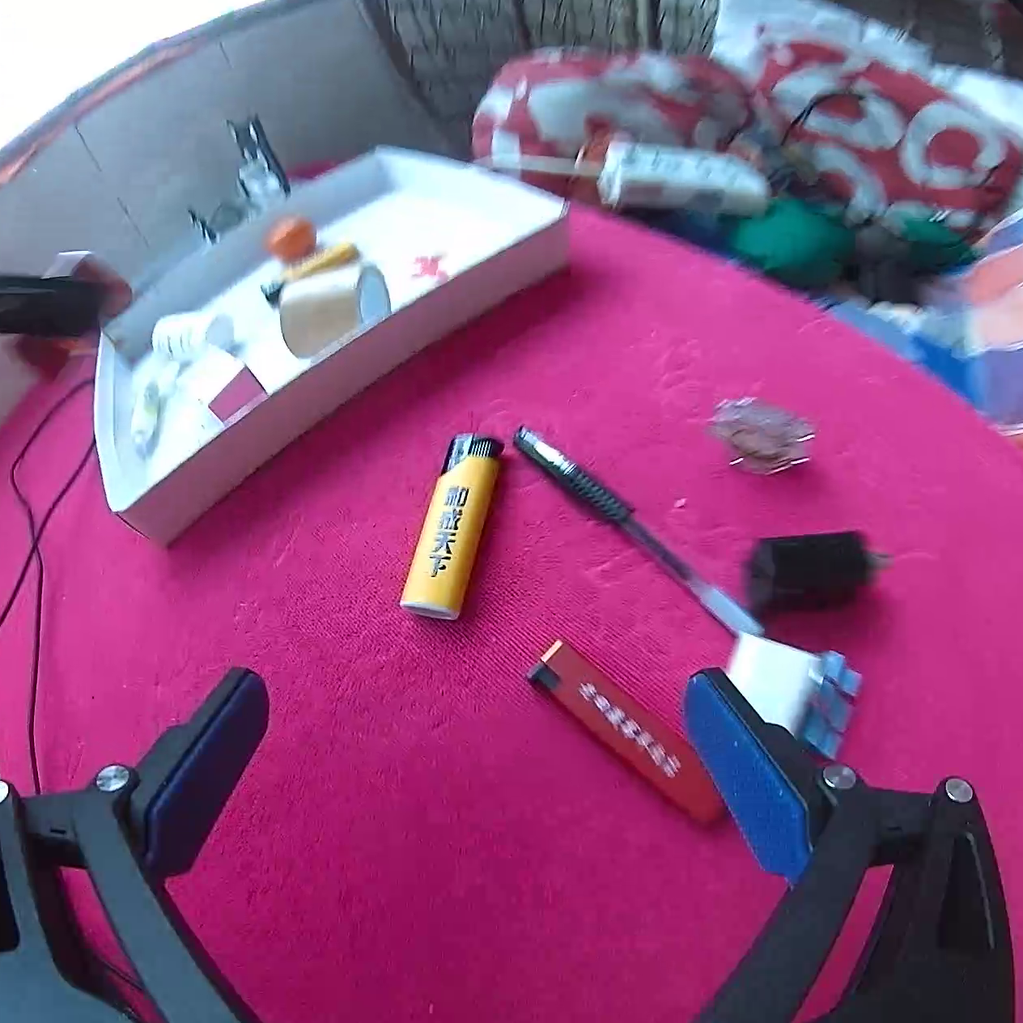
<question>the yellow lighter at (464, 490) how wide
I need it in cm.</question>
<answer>Maybe 2.3cm.</answer>
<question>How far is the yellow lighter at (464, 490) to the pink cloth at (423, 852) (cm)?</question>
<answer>I'd say 14.1cm.</answer>
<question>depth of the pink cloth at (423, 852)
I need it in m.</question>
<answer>0.148m.</answer>
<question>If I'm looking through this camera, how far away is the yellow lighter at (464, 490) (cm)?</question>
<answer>About 20.2cm from the camera.</answer>
